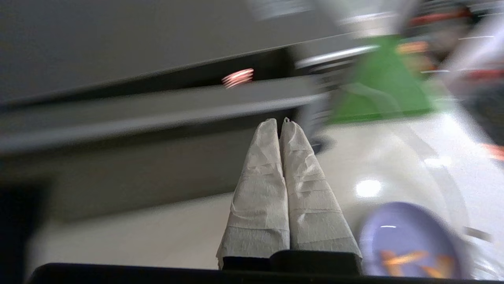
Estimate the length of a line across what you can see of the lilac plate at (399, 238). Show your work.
True size ≈ 18.8 cm
Opposite edges: (359, 237), (458, 241)
Size in the image = √((458 - 359)² + (241 - 237)²) = 99 px
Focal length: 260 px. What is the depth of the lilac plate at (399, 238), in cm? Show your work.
Depth = focal length × true size / size in the image = 260 × 18.8 / 99 = 49.4 cm
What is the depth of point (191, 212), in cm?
48.2
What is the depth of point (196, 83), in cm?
30.0
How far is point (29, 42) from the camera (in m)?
0.282
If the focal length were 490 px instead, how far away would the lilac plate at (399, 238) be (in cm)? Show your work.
Depth = focal length × true size / size in the image = 490 × 18.8 / 99 = 93.1 cm
